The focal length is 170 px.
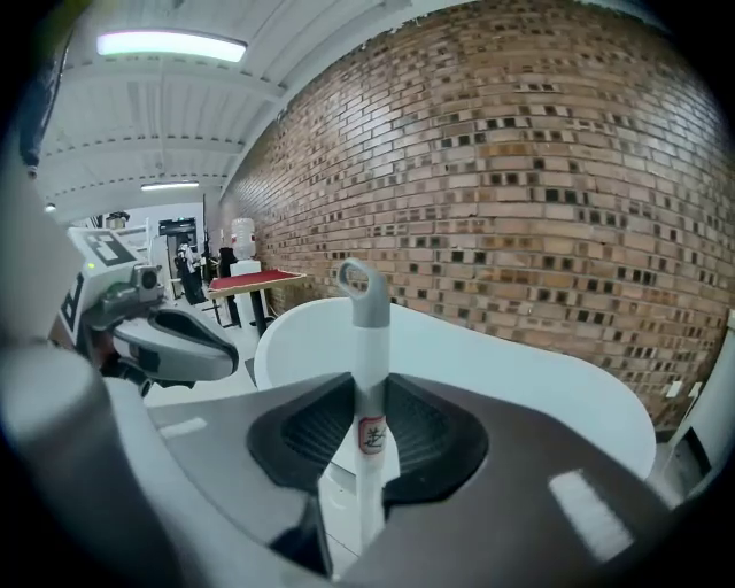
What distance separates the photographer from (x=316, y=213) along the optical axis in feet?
3.626

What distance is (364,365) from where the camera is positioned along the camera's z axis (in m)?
0.099

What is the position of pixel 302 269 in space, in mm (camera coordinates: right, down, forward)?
(-547, -166, 1350)

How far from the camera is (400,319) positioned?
0.794m

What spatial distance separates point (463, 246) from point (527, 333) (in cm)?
43.6

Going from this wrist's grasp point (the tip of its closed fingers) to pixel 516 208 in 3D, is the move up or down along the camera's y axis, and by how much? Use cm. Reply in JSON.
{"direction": "up", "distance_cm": 34.4}

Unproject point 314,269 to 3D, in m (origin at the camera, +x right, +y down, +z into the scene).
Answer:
(-0.413, -0.151, 1.245)

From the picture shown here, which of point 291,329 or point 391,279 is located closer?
point 291,329

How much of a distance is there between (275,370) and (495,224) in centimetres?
85.6

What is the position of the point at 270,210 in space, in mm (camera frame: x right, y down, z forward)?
(-1012, -805, 1536)

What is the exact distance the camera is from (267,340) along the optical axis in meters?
0.455

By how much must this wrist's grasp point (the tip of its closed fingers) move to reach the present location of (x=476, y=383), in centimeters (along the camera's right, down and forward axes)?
(38.7, 28.2, 41.3)

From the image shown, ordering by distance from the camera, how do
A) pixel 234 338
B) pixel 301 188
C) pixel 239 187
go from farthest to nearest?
pixel 239 187 → pixel 234 338 → pixel 301 188

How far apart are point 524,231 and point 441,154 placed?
0.446 meters

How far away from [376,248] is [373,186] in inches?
12.66

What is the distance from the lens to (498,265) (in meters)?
0.561

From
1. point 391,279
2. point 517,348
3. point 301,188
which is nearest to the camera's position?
point 517,348

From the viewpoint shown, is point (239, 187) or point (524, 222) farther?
point (239, 187)

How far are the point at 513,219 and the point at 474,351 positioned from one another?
20.46 inches

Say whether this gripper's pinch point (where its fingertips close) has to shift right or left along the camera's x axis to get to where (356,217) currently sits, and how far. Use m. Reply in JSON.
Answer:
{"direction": "left", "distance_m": 0.066}

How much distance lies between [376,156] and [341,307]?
0.776 metres

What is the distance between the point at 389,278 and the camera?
2.850 feet

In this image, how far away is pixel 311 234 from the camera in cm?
118.6

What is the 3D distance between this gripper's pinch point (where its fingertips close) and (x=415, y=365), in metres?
0.619

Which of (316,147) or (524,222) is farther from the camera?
(316,147)

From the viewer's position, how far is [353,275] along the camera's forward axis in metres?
1.014

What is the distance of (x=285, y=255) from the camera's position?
148.8 cm
